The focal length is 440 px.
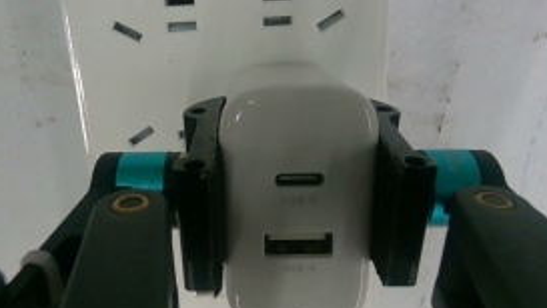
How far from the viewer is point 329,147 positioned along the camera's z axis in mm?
90

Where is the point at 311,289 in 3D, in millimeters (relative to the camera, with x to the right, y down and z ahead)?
(9, 31, 100)

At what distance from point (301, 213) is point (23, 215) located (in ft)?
0.375

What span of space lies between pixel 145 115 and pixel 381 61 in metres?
0.067

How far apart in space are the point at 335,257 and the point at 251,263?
1.9 centimetres

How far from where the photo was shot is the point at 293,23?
0.383ft

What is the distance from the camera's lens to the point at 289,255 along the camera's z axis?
9.6cm

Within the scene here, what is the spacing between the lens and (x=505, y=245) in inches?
2.57

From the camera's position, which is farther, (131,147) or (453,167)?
(131,147)

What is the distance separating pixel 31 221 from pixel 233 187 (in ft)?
0.338

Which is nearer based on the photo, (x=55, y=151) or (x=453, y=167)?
(x=453, y=167)

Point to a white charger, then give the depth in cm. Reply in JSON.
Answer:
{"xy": [295, 207], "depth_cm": 9.3}

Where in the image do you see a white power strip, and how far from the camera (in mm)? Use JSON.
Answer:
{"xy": [219, 11], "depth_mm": 114}

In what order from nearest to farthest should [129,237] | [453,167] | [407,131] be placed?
[129,237]
[453,167]
[407,131]

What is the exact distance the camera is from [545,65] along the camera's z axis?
0.161 meters

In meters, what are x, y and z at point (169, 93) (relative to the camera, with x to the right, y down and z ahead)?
(-0.029, -0.017, 0.118)

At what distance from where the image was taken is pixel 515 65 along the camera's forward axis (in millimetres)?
159

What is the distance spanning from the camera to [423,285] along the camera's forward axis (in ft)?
0.597

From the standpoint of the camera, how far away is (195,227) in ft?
0.267
